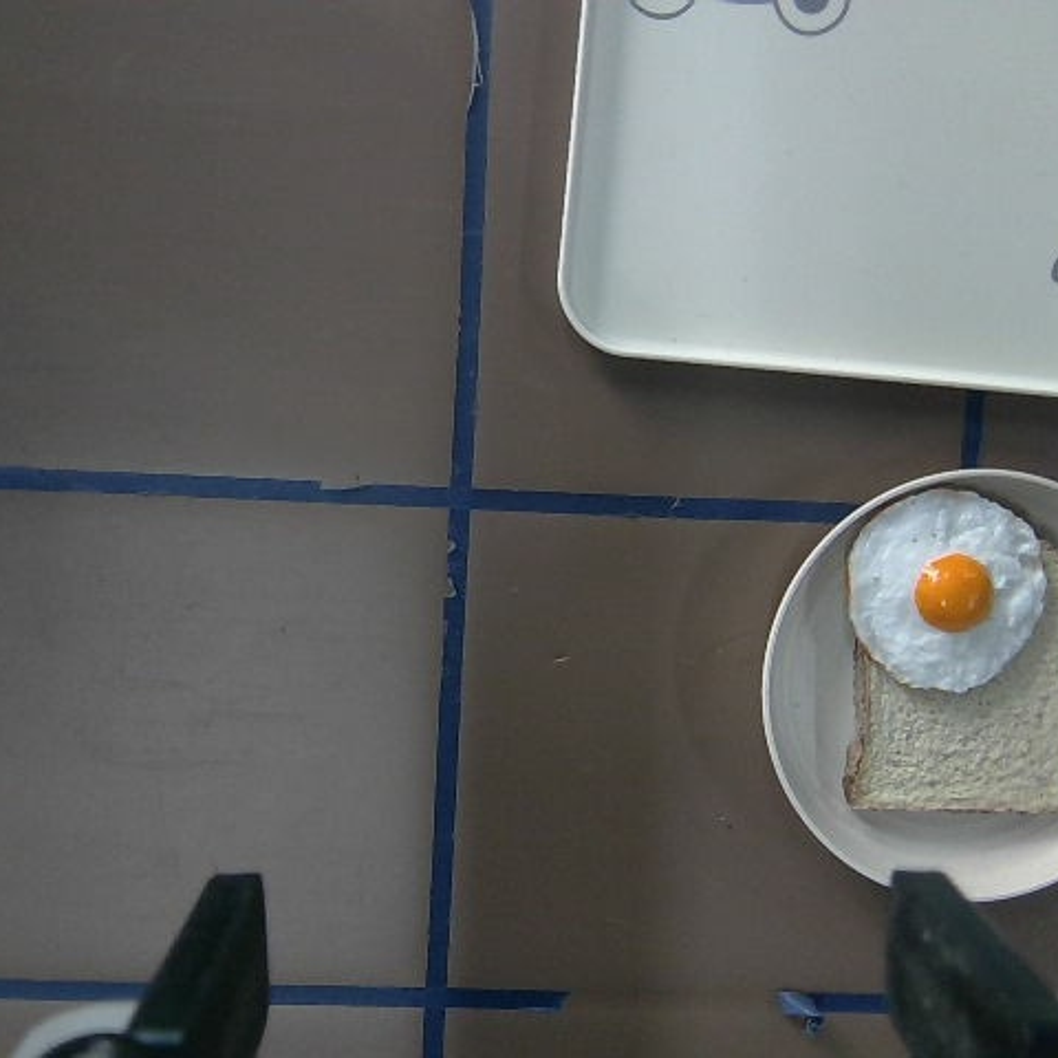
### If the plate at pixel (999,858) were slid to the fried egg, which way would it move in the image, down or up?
Up

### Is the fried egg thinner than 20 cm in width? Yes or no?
Yes

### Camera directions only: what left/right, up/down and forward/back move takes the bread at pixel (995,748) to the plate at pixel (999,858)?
0.6 cm to the right, 5.4 cm down, 0.8 cm forward

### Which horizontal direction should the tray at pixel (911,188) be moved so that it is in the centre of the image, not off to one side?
Left

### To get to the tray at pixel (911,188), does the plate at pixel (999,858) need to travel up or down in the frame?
Up

